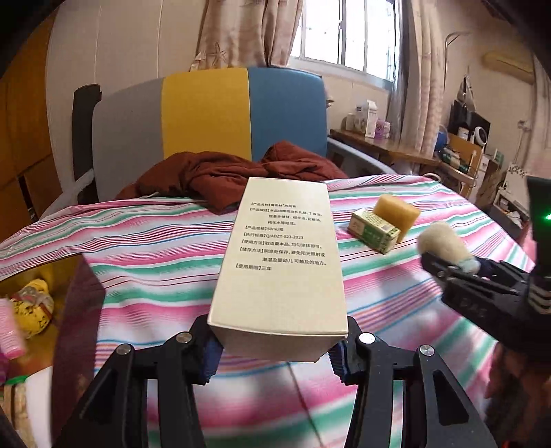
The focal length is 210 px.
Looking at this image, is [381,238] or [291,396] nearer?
[291,396]

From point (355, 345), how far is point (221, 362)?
4.17 inches

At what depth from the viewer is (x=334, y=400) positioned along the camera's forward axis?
0.11 meters

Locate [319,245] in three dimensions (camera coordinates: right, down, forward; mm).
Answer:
(20, 2, 94)

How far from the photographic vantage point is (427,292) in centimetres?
20.2

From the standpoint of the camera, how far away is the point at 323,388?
123 mm

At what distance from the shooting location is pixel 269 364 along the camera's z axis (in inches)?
5.46

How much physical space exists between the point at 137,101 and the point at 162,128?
20.1 centimetres

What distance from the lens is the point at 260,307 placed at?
7.4 centimetres

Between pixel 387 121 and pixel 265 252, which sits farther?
pixel 387 121

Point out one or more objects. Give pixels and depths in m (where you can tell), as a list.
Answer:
- window (347, 32)
- striped bench (396, 293): 0.203 m
- cream box (278, 262): 0.087 m

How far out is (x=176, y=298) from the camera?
0.18 meters

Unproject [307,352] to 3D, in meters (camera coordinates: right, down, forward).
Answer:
(0.015, 0.052, 0.088)

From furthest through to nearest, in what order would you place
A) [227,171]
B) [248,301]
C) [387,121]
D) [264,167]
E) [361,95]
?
1. [387,121]
2. [361,95]
3. [264,167]
4. [227,171]
5. [248,301]

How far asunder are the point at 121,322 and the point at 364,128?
1.35 meters

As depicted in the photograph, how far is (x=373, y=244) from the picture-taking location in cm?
27.0

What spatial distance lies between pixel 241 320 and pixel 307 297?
2.6cm

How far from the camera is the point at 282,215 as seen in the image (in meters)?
0.10
